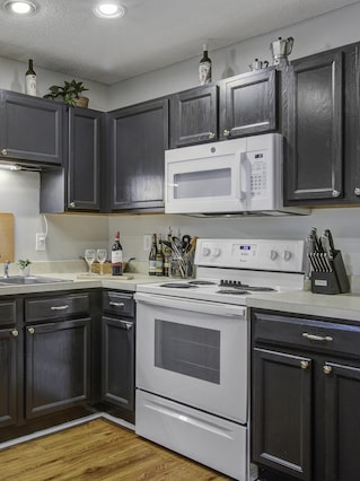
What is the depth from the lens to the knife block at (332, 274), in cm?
250.8
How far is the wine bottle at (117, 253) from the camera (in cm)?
353.9
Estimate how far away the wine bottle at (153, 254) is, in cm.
352.9
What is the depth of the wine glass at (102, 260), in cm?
362.5
